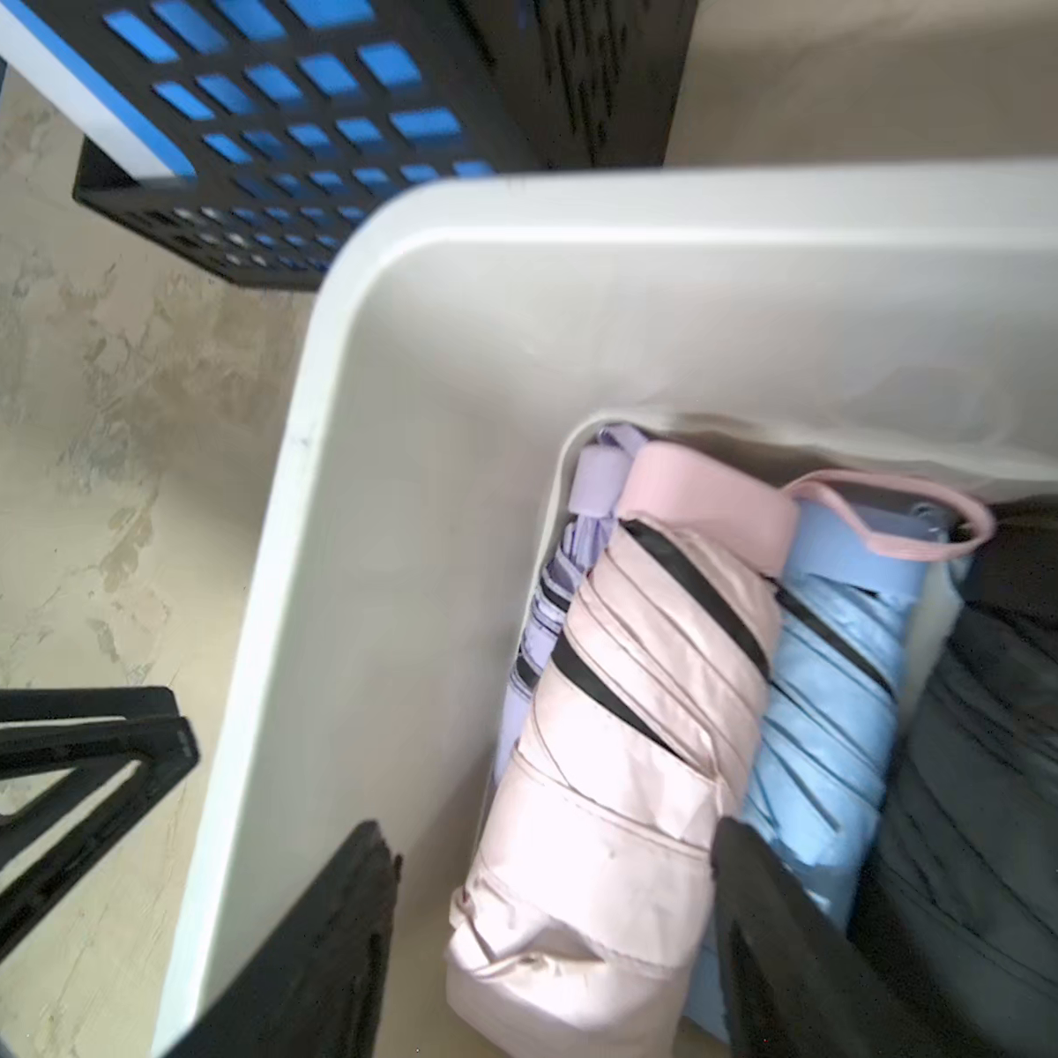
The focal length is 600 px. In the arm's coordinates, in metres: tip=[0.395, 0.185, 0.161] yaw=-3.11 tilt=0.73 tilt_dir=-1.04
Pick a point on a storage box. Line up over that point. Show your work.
Storage box: pixel (357, 458)
Spot straight below the gripper: (650, 778)
Error right in the image: about -0.051 m
Error up in the image: about 0.070 m
Image right, in the arm's axes = (cos(yaw), sin(yaw)) = (cos(-3.11), sin(-3.11)) = (-1.000, -0.032)
Image up, in the arm's axes = (-sin(yaw), cos(yaw)) = (0.032, -1.000)
Move = error right * image right + error up * image up = -0.051 * (-1.000, -0.032) + 0.070 * (0.032, -1.000) = (0.053, -0.068) m
Target = tip + move = (0.395, 0.185) + (0.053, -0.068) = (0.448, 0.117) m
Distance to move = sqrt(0.053^2 + (-0.068)^2) = 0.086 m
Lined up before the move (within 0.02 m)? 0.086 >= 0.02, so no
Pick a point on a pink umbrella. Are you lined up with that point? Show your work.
Pink umbrella: pixel (632, 733)
Spot straight below the gripper: (650, 778)
Error right in the image: about -0.004 m
Error up in the image: about 0.010 m
Image right, in the arm's axes = (cos(yaw), sin(yaw)) = (cos(-3.11), sin(-3.11)) = (-1.000, -0.032)
Image up, in the arm's axes = (-sin(yaw), cos(yaw)) = (0.032, -1.000)
Move = error right * image right + error up * image up = -0.004 * (-1.000, -0.032) + 0.010 * (0.032, -1.000) = (0.004, -0.010) m
Target = tip + move = (0.395, 0.185) + (0.004, -0.010) = (0.399, 0.175) m
Distance to move = sqrt(0.004^2 + (-0.010)^2) = 0.011 m
Lined up (within 0.02 m)? 0.011 < 0.02, so yes
